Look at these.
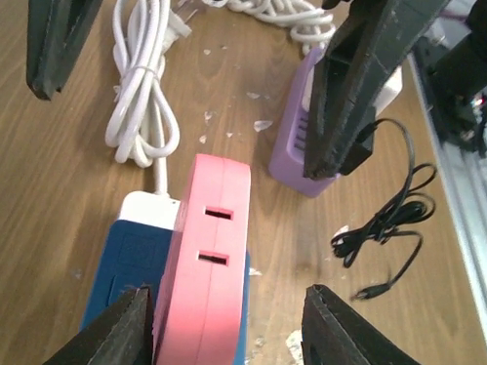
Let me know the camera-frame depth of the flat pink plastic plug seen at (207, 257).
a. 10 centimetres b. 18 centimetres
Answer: a
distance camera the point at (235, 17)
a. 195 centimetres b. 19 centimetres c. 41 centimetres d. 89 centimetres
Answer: c
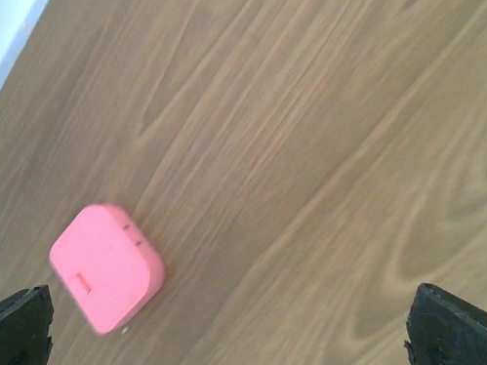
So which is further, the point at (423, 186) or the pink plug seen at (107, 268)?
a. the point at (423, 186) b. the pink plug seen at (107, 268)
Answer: b
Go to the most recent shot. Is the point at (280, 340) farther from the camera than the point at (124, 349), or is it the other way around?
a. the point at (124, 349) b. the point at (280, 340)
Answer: a
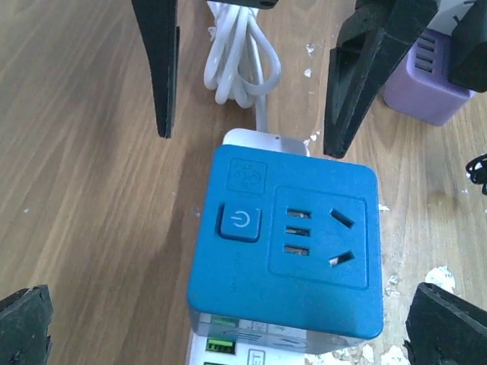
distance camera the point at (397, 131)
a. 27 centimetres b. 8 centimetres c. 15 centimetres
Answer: a
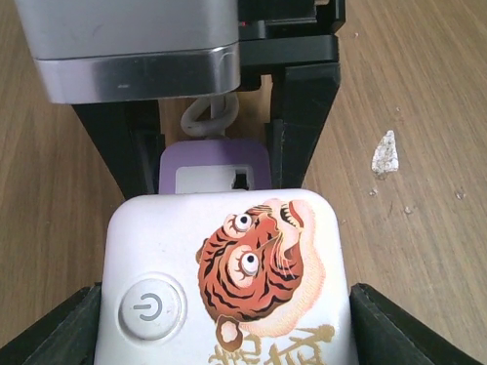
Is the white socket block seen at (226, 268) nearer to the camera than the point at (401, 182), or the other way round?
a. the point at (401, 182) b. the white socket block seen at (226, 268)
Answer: b
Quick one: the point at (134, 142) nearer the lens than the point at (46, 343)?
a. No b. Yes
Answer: a
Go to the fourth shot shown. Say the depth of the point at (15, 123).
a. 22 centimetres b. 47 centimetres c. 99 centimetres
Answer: a
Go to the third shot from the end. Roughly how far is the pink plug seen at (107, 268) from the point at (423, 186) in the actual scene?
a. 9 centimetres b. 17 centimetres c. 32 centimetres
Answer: b
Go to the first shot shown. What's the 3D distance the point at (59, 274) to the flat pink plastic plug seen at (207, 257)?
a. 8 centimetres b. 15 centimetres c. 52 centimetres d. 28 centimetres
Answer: b
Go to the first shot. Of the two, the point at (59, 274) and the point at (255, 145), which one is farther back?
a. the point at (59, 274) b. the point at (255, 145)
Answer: b
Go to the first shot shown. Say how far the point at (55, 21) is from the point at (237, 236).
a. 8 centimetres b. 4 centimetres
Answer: a
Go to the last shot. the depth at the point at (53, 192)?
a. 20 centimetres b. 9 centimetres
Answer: a
